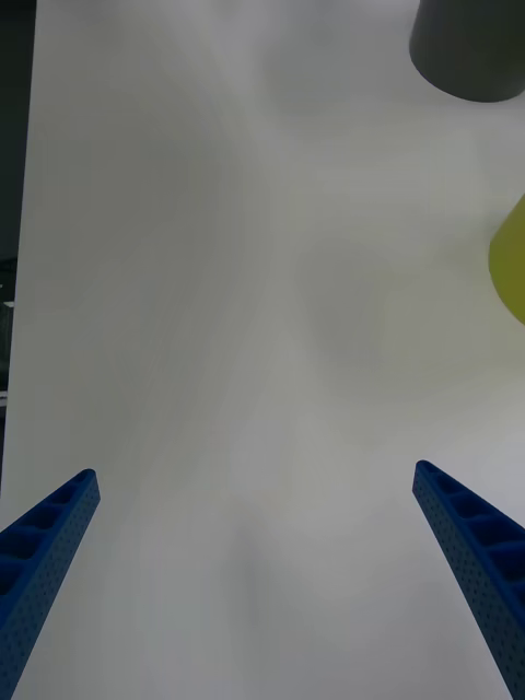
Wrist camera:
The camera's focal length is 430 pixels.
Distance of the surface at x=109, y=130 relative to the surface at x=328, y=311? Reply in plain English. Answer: The surface at x=328, y=311 and the surface at x=109, y=130 sit about 297 millimetres from each other.
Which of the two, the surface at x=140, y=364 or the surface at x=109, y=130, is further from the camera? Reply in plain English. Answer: Seen from the camera, of the surface at x=140, y=364 and the surface at x=109, y=130 the further one is the surface at x=109, y=130.
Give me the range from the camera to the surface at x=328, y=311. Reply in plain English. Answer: The depth of the surface at x=328, y=311 is 384 millimetres.
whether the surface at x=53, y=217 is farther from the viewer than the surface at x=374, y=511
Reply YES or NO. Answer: YES.
